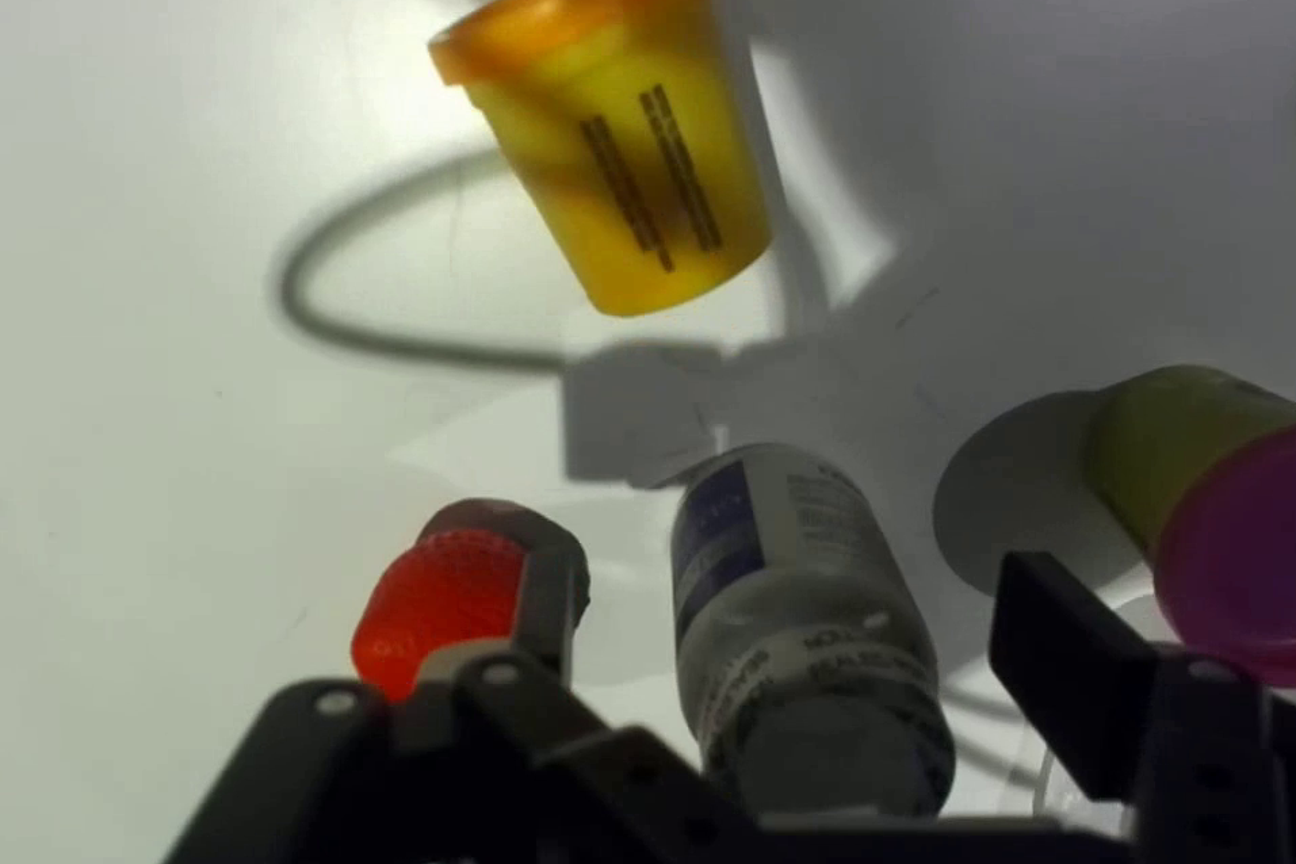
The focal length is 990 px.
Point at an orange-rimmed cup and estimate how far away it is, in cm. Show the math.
Location: (585, 65)
Edges: (525, 183), (727, 82)
Apparent size = √((727 − 525)² + (183 − 82)²) = 226 px
Physical size ≈ 3.7 cm
Depth = focal length × physical size / apparent size = 990 × 3.7 / 226 = 16.2 cm
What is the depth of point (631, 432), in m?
0.23
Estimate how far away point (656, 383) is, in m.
0.22
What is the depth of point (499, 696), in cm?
11.5
